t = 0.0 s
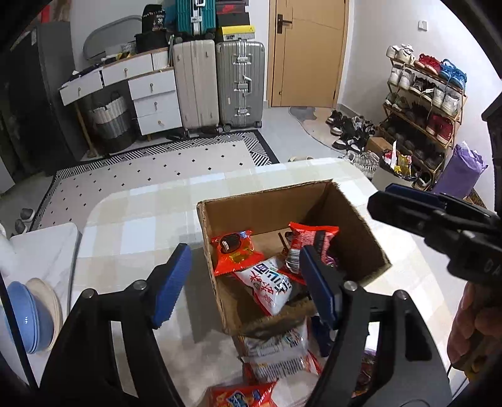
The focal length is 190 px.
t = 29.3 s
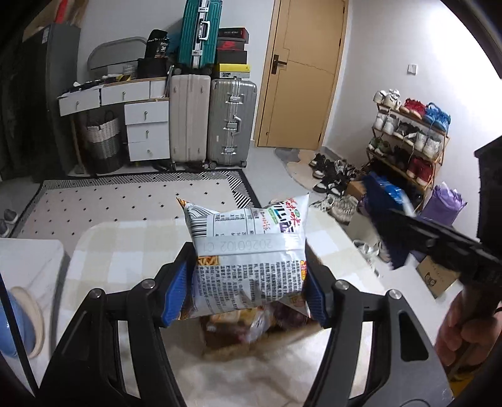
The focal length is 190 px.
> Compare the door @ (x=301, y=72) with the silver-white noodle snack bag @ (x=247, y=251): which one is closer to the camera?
the silver-white noodle snack bag
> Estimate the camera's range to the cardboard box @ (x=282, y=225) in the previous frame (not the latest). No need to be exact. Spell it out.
thirty-six centimetres
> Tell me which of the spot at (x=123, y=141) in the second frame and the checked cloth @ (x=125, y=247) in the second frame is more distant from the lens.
the spot at (x=123, y=141) in the second frame
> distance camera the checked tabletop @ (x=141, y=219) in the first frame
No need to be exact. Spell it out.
thirty-nine centimetres
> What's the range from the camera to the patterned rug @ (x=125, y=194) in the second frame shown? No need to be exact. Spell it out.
one hundred fifty-three centimetres
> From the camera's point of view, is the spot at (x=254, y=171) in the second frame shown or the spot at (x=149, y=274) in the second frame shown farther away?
the spot at (x=254, y=171) in the second frame shown
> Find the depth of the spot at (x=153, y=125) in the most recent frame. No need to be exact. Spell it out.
one hundred fifty-eight centimetres
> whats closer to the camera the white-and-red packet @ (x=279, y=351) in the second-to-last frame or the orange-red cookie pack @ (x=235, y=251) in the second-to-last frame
the white-and-red packet
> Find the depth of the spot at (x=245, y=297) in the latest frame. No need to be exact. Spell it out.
nine centimetres
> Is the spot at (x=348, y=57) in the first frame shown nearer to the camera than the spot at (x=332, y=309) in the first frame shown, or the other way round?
the spot at (x=332, y=309) in the first frame shown
